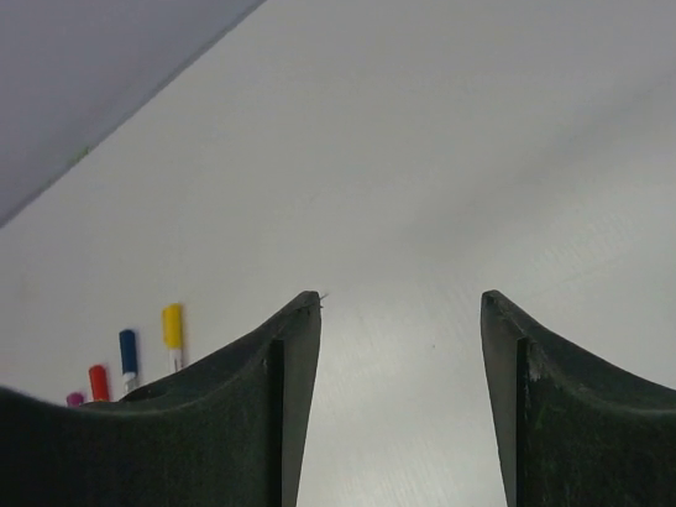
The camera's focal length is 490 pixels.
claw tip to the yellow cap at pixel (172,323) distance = 348 millimeters
